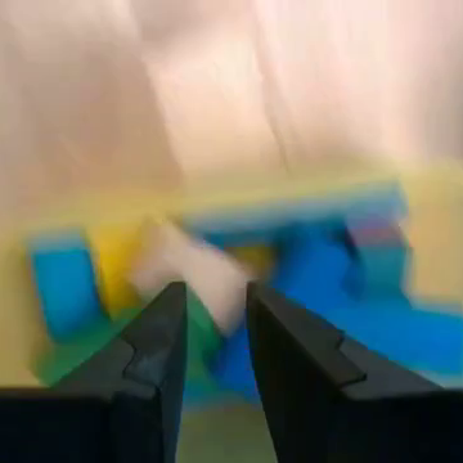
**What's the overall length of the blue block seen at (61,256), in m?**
It measures roughly 0.04 metres.

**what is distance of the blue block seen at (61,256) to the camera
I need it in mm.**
Looks like 176 millimetres.

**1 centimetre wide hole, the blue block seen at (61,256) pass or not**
no

